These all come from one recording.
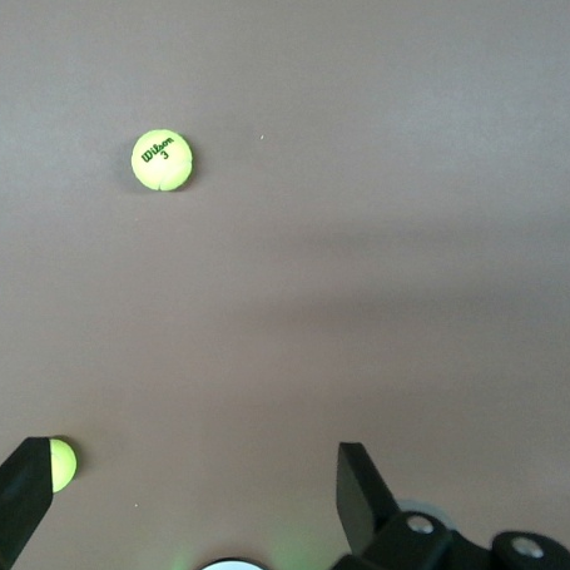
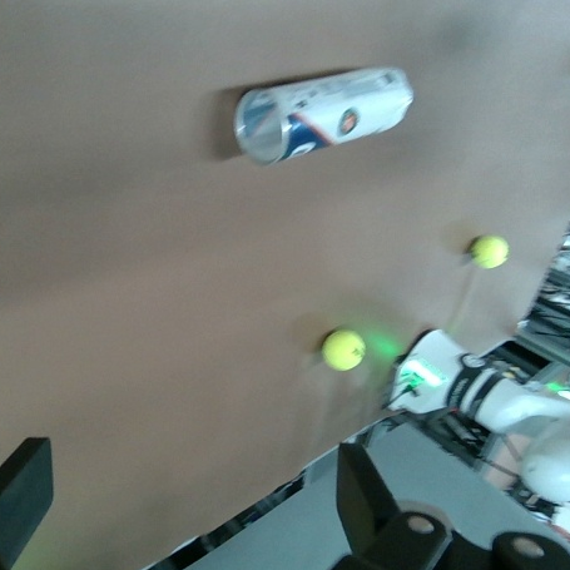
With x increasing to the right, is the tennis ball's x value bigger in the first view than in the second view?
no

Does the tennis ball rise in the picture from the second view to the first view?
yes

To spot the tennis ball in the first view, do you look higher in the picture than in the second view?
yes

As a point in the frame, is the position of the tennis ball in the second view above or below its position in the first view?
below

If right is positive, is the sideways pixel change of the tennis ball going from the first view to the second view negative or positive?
positive

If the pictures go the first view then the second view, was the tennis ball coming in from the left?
yes

